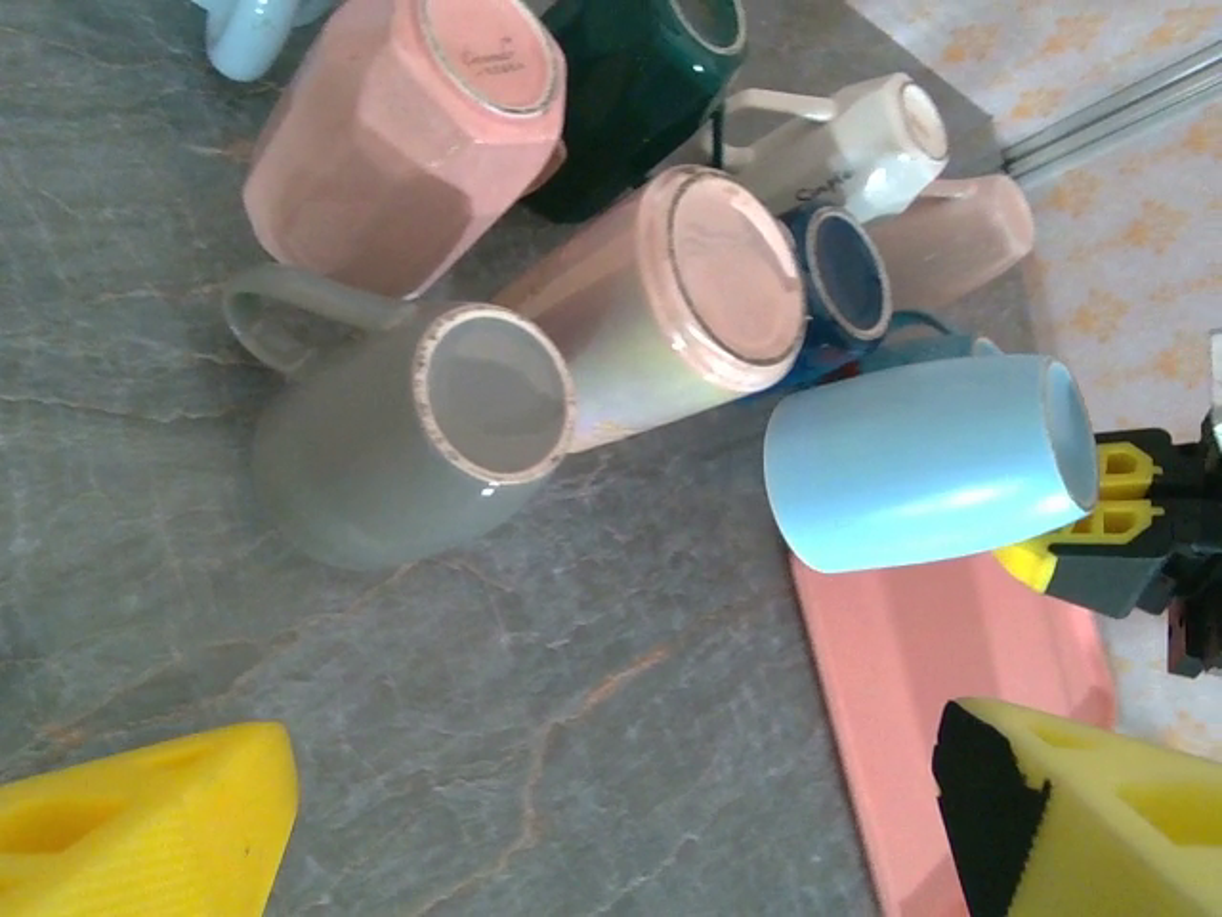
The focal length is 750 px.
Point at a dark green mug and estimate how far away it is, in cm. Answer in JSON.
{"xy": [631, 79], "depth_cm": 29.6}
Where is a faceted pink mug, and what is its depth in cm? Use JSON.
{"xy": [403, 134], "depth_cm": 21.5}
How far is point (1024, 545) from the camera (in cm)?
29.9
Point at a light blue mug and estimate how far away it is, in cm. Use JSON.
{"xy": [917, 465], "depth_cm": 27.5}
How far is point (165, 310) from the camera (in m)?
0.254
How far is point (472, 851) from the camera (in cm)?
28.3
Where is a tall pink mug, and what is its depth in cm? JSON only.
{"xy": [650, 295], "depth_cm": 23.9}
